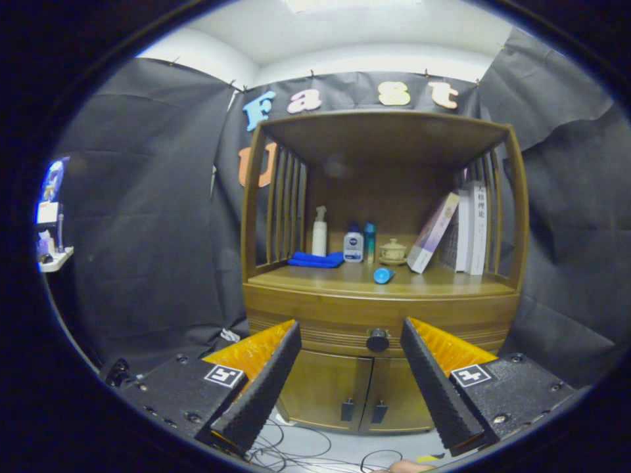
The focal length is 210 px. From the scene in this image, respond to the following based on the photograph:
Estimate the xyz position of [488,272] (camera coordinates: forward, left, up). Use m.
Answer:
(0.367, -0.401, -0.098)

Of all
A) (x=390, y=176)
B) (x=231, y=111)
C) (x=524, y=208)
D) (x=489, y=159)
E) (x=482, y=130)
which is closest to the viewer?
(x=524, y=208)

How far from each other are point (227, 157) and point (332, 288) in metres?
1.188

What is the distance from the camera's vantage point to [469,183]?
1.403 feet

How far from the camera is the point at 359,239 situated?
640mm

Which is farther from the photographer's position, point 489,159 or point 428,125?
point 489,159

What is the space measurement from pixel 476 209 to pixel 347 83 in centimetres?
134.2

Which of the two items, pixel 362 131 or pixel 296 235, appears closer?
pixel 362 131

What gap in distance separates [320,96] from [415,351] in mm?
1538

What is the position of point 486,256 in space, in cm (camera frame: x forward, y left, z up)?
(39.1, -41.5, -5.6)

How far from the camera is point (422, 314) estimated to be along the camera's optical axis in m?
0.300

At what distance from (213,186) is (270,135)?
94.4 centimetres

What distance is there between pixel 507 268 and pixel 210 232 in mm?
1692

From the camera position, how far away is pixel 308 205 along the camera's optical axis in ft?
2.391

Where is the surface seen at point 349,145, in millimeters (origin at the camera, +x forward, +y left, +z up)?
(506, -80, 276)

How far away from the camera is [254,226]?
16.73 inches

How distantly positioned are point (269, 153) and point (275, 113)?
412 mm

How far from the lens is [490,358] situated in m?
0.058

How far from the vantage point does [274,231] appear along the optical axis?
509 millimetres

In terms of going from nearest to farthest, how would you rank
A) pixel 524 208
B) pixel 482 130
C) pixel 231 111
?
pixel 524 208 → pixel 482 130 → pixel 231 111

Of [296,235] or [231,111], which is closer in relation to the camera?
[296,235]

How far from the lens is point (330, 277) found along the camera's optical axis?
1.496 ft

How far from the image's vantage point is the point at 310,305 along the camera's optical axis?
361 mm
